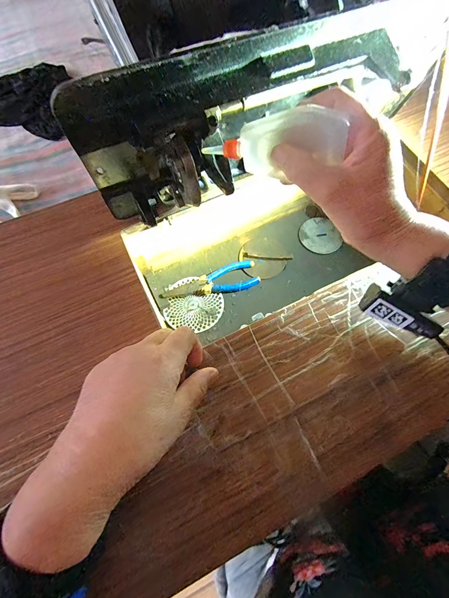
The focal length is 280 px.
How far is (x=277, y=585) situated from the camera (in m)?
0.243

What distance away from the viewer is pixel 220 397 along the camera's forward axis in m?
0.279

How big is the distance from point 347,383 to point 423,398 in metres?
0.077

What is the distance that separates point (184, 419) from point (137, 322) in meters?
0.133

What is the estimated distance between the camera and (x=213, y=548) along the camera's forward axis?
0.248 metres

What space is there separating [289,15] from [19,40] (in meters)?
0.753

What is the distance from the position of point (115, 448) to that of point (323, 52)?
34.3 cm

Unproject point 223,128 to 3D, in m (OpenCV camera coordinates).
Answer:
(-0.001, -0.169, 0.279)

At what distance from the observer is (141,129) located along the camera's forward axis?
218mm

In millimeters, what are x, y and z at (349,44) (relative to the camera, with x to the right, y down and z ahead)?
(106, -215, 238)

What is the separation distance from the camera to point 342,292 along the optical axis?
0.327 metres

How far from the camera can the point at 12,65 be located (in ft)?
2.148

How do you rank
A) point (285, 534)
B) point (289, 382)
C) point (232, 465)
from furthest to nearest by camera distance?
point (285, 534), point (289, 382), point (232, 465)

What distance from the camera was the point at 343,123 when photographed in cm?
20.6

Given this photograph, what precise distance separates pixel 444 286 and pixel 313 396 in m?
0.151

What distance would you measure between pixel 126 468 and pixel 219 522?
0.130 m

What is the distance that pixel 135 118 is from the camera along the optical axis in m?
0.211

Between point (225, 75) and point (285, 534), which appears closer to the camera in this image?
point (225, 75)

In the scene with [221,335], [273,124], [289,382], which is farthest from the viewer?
[221,335]

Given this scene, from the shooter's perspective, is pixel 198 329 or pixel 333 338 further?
pixel 198 329

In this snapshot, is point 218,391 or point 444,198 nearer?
point 218,391

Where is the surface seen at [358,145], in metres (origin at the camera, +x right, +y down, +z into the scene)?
(0.101, -0.116, 0.211)

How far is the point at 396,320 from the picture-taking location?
0.273 meters
